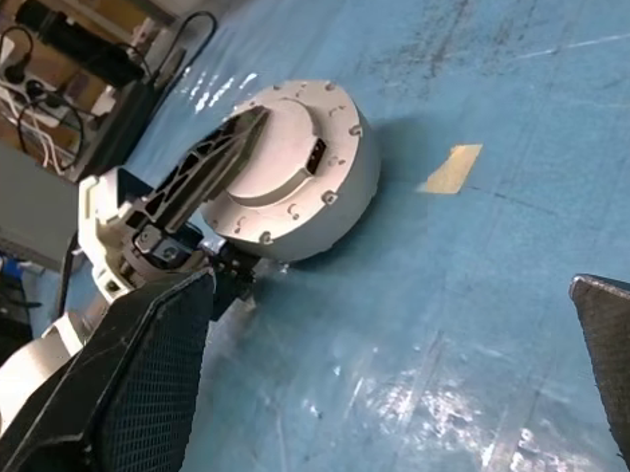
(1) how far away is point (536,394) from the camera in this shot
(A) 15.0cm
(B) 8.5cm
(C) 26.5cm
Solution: (A) 15.0cm
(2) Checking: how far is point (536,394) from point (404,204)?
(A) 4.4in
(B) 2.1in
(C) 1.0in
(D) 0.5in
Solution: (A) 4.4in
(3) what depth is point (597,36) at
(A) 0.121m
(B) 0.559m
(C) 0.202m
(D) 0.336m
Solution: (C) 0.202m
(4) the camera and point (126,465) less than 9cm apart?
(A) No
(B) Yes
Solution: (B) Yes
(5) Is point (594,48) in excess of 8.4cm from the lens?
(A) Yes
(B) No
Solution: (A) Yes
